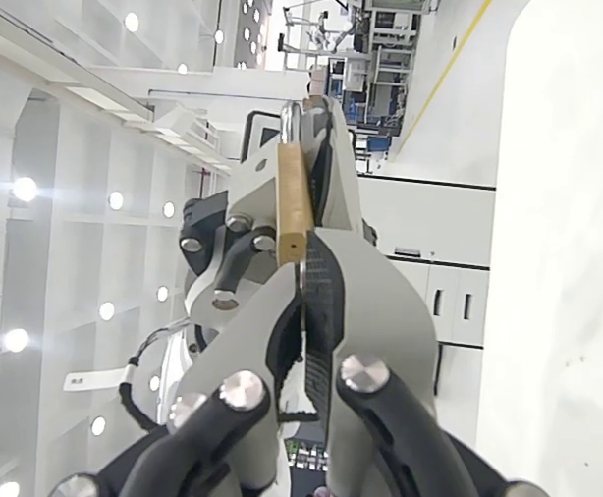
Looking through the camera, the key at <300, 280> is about 148 millimetres away.
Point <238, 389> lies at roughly 103 millimetres from the camera.
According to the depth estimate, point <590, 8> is 411 millimetres from the camera.
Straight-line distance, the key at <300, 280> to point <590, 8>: 424 millimetres.
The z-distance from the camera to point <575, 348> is 399 millimetres.
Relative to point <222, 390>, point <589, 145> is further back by 301 millimetres.
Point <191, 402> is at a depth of 100 millimetres.
